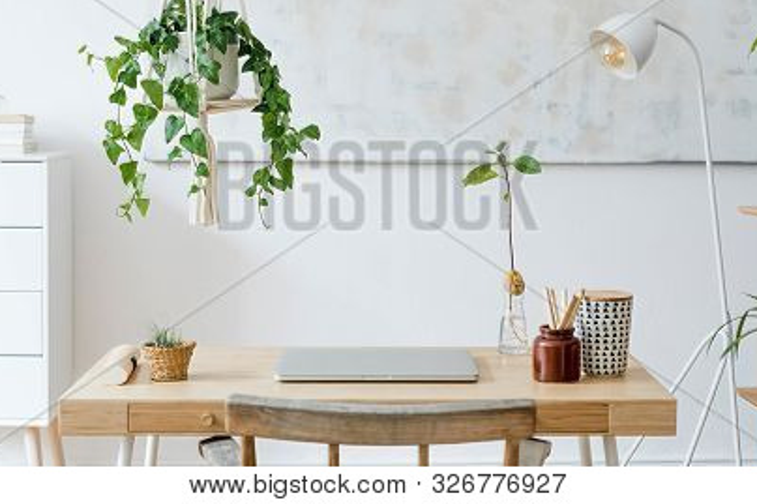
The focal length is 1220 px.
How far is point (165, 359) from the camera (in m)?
2.254
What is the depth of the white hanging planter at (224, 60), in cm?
220.7
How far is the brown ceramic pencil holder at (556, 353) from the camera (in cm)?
224.6
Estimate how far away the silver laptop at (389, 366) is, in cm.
234.3
